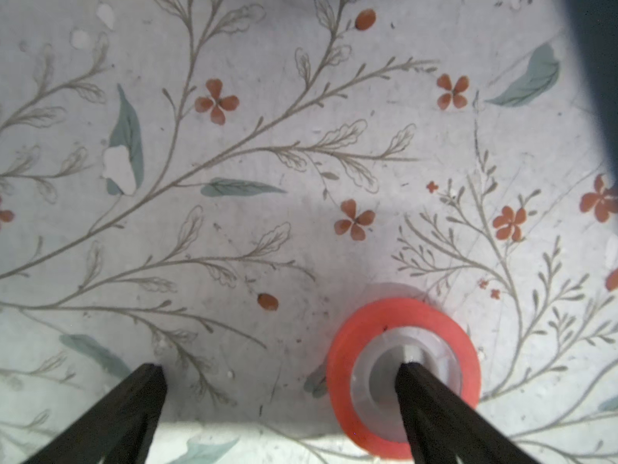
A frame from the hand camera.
Tell me how far it is between the spot at pixel (x=542, y=398) and the red tape roll at (x=402, y=318).
Answer:
64 mm
From this vantage point, how far off is the red tape roll at (x=402, y=318)?
Answer:
96 mm
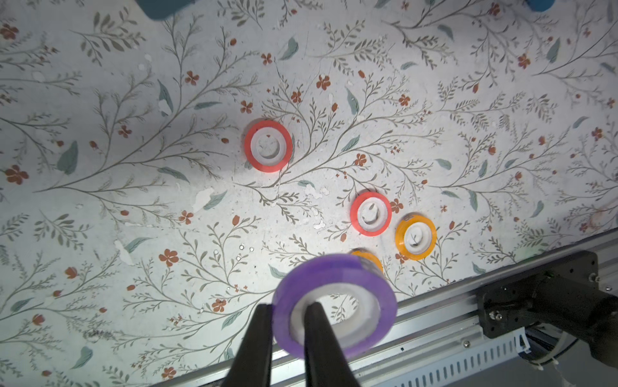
Tell me how far it is between the spot at pixel (x=295, y=158) and the floral table at (x=133, y=167).
Answer:
174 mm
From this vantage point, how far off is the floral table at (x=133, y=167)?
Answer:
231 mm
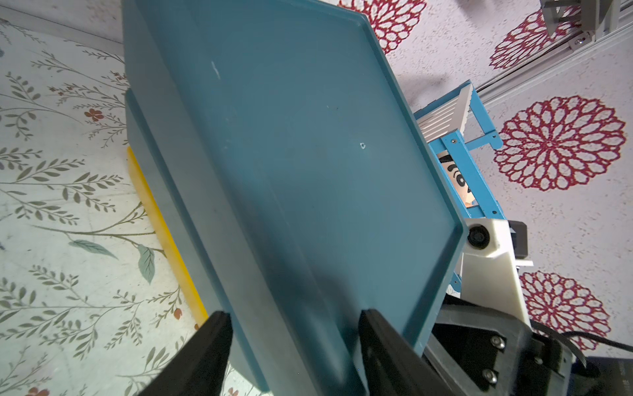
Tell me how far it is between the spot at pixel (x=285, y=316) and the spot at pixel (x=360, y=328).
Answer:
37 mm
From this vantage point, how far off is the spot at pixel (x=360, y=328)?
Answer:
96 mm
